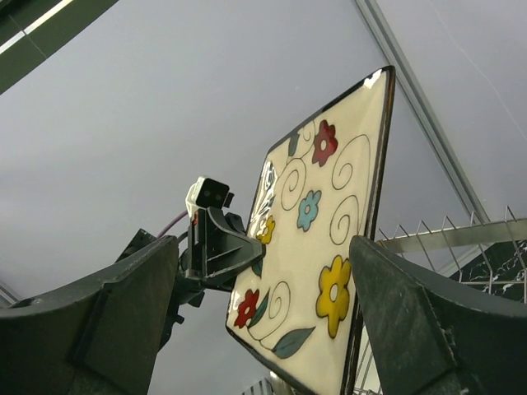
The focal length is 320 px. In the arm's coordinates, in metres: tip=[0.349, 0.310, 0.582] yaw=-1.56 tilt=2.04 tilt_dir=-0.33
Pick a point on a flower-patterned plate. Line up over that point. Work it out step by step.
Flower-patterned plate: at (293, 313)
Where the gripper would land: (343, 351)
Offset right in the picture ≈ -0.028 m
Offset up in the picture ≈ 0.059 m
Picture right, in the arm's axes = (cos(yaw), sin(yaw)) = (cos(-1.56), sin(-1.56)) = (0.011, -1.000)
Picture up, in the arm's axes = (-sin(yaw), cos(yaw)) = (1.000, 0.011)
Move = offset right · picture right + offset up · picture up = -0.028 · (0.011, -1.000) + 0.059 · (1.000, 0.011) = (0.059, 0.029) m
New position = tip + move = (0.349, 0.310) + (0.059, 0.029) = (0.408, 0.339) m
Distance to move = √(0.059² + 0.029²) = 0.066 m
Lined up to begin with (within 0.02 m)? 0.066 ≥ 0.02, so no
